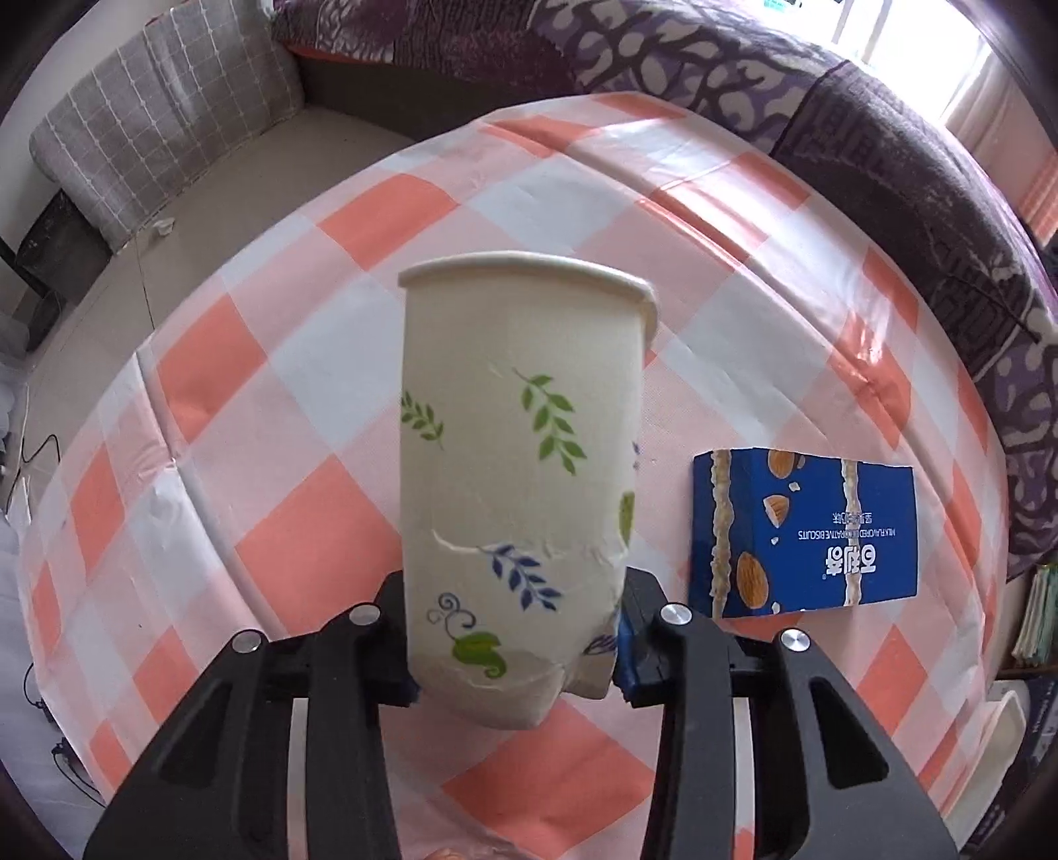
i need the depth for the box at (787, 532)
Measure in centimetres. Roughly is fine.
Maybe 11 centimetres.
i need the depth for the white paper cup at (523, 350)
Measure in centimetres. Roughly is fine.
Maybe 6 centimetres.
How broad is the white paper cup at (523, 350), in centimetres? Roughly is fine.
4 centimetres, roughly.
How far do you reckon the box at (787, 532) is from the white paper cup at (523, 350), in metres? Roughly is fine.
About 0.11 metres apart.
